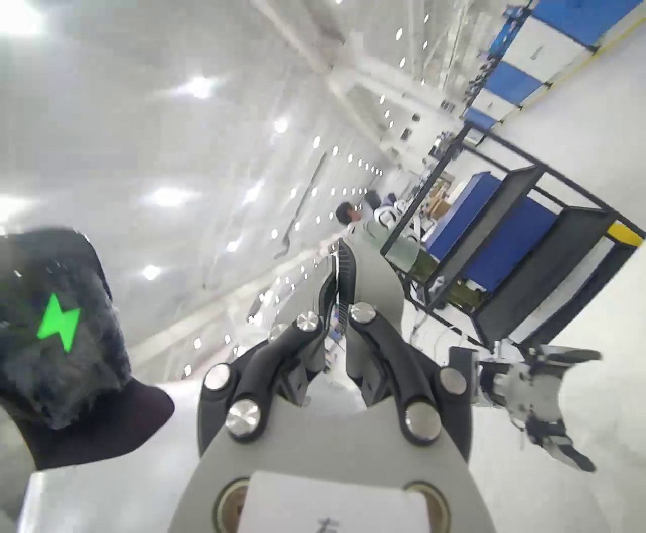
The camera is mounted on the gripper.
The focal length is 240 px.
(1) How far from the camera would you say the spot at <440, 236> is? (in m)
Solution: about 1.743m
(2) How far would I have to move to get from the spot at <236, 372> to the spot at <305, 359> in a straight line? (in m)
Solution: about 0.023m
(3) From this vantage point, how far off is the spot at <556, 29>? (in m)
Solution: about 2.960m
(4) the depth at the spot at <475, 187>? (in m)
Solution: about 1.637m
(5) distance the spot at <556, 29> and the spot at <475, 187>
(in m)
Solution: about 3.756m
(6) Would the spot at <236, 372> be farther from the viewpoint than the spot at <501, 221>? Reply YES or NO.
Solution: NO
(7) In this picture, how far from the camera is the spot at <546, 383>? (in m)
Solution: about 0.262m
